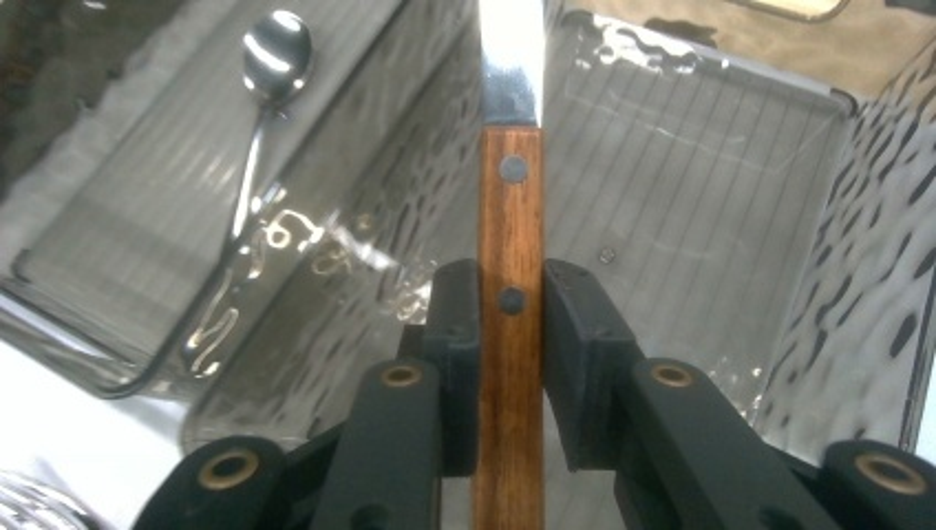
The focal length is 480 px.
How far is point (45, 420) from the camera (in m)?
0.20
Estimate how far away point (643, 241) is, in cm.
21.1
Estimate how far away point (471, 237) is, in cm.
21.6
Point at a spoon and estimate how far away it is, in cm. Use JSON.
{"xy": [277, 40], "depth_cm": 23.6}
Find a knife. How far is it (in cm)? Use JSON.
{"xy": [508, 473], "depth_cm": 8.6}
